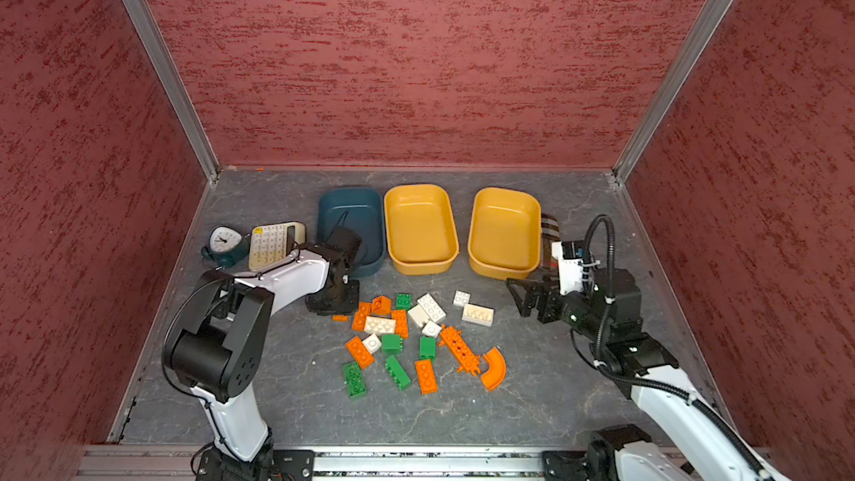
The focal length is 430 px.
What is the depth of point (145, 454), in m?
0.78
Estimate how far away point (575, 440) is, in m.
0.80
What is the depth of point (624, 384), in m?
0.60
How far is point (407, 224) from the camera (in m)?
1.11
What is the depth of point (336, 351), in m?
0.90
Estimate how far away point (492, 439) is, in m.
0.79
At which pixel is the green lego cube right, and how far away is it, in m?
(427, 346), 0.879 m
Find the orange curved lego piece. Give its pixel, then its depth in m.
(494, 376), 0.861 m
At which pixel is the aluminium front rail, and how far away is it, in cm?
(125, 471), 76.0 cm
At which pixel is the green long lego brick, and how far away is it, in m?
(398, 372), 0.846 m
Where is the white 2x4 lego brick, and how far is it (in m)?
(427, 308), 0.948 m
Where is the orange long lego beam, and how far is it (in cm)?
(452, 339), 90.4 cm
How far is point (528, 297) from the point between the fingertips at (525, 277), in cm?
10.3
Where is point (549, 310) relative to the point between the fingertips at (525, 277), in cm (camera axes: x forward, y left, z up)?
-9.7, -1.2, -4.1
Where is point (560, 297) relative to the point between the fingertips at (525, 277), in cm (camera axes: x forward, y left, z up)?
-10.1, -3.0, -1.9
